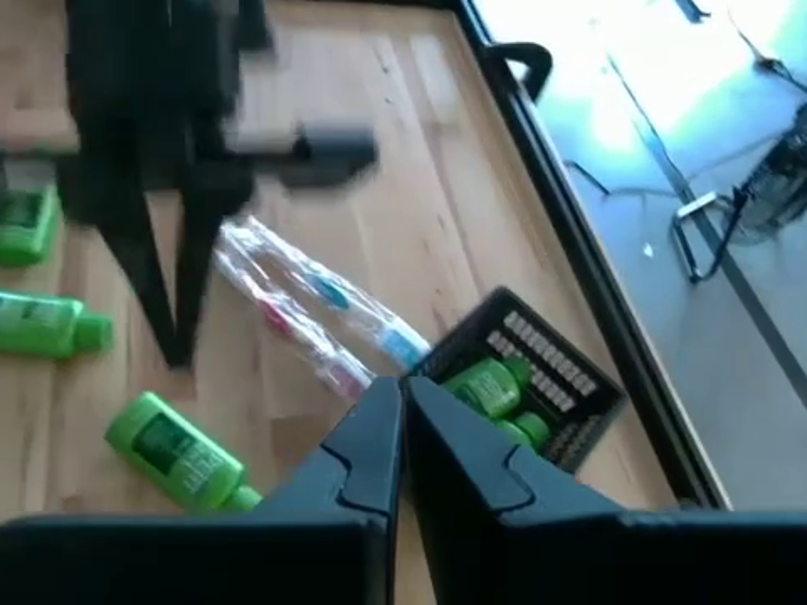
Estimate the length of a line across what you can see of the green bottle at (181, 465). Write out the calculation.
Real size ≈ 3.6 cm
Opposite edges: (163, 489), (205, 437)
Apparent size = sqrt((205 - 163)^2 + (489 - 437)^2) = 67 px
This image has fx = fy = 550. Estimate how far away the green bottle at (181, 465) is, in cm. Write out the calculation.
Depth = focal length * real size / apparent size = 550 * 3.6 / 67 = 29.6 cm
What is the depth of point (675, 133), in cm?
208.0
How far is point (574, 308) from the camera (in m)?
0.450
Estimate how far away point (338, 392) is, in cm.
37.1
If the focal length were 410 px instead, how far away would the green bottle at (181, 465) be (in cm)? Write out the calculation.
Depth = focal length * real size / apparent size = 410 * 3.6 / 67 = 22.0 cm
